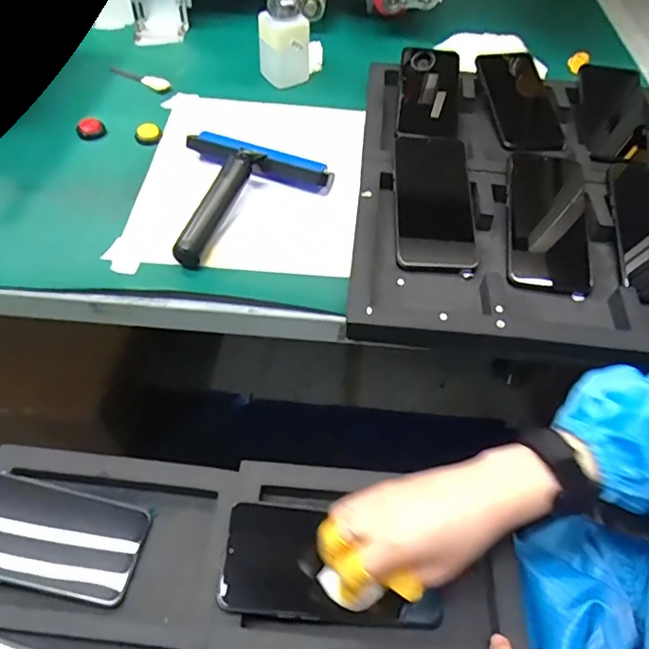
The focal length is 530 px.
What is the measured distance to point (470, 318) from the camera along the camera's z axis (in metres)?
0.441

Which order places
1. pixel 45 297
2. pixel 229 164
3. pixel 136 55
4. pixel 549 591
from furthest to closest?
1. pixel 136 55
2. pixel 229 164
3. pixel 45 297
4. pixel 549 591

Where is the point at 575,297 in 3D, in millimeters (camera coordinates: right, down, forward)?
(230, -25, 484)

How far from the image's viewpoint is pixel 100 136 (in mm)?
635

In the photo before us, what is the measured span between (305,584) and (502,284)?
0.989 ft

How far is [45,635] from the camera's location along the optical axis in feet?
1.278

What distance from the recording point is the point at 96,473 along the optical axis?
455 mm

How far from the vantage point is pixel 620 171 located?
0.592 metres

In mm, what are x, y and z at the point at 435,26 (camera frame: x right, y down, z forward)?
(219, -592, 1043)

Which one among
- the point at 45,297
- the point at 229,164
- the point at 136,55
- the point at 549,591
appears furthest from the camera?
the point at 136,55

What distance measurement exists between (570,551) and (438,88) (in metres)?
0.906

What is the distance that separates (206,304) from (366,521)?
0.785 feet

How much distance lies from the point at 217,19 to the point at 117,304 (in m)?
0.570

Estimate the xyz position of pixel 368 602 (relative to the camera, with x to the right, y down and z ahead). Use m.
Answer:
(0.030, 0.192, 0.365)

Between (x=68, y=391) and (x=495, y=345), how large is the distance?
741 millimetres

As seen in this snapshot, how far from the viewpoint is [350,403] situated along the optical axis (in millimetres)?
1252

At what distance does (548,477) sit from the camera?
0.347 meters

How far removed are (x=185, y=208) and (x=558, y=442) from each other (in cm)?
41.7

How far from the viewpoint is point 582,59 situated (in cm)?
80.1

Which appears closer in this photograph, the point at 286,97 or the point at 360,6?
the point at 286,97

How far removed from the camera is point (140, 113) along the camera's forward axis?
2.204 feet

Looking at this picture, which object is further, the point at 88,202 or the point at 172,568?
the point at 88,202

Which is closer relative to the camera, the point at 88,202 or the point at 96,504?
the point at 96,504
